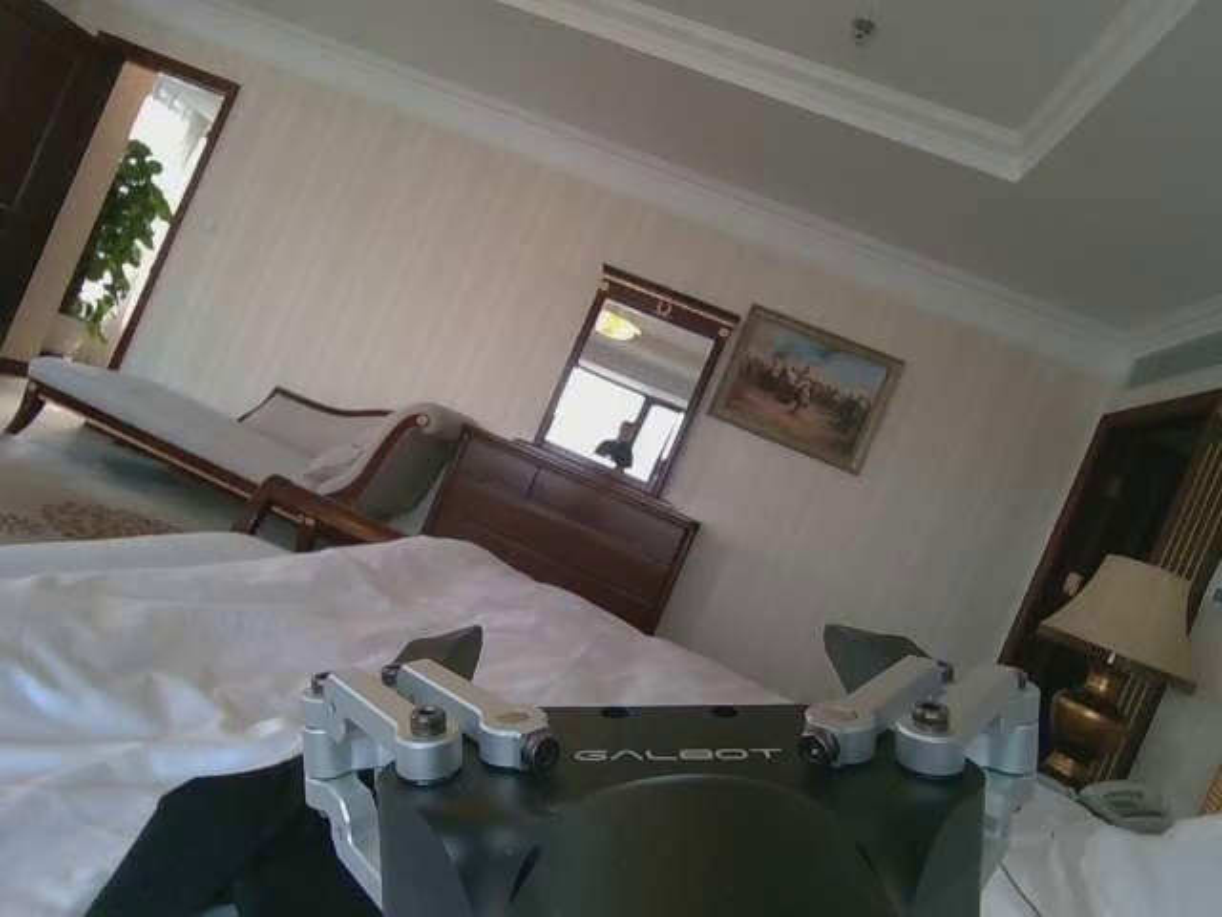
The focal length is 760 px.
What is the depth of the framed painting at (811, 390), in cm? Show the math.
True size: about 76.4 cm
Opposite edges: (732, 359), (880, 417)
Size in the image = sqrt((880 - 732)^2 + (417 - 359)^2) = 159 px
Distance = focal length * true size / size in the image = 760 * 76.4 / 159 = 365.2 cm
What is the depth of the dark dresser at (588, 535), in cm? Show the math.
True size: about 111.7 cm
Opposite edges: (447, 472), (676, 575)
Size in the image = sqrt((676 - 447)^2 + (575 - 472)^2) = 251 px
Distance = focal length * true size / size in the image = 760 * 111.7 / 251 = 338.2 cm
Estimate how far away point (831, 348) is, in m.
3.670
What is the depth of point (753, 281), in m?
3.733
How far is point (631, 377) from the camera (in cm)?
374.7
